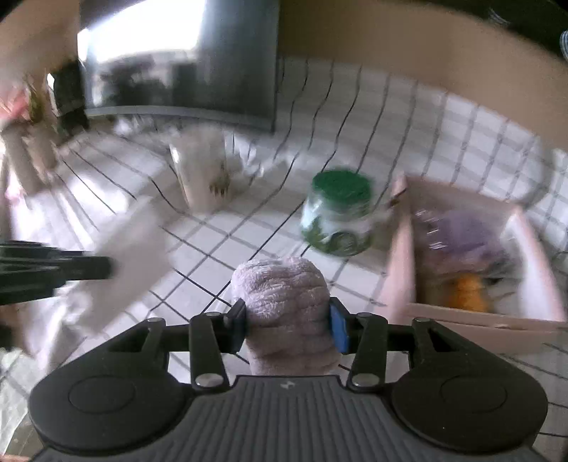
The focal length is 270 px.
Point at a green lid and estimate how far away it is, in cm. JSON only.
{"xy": [344, 188], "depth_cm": 25.8}
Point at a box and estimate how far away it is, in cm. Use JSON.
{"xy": [399, 299], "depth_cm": 21.4}
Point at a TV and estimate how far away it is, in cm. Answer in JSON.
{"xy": [192, 58], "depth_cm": 33.5}
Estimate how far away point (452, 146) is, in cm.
32.4
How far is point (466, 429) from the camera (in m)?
0.03
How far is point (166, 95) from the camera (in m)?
0.41
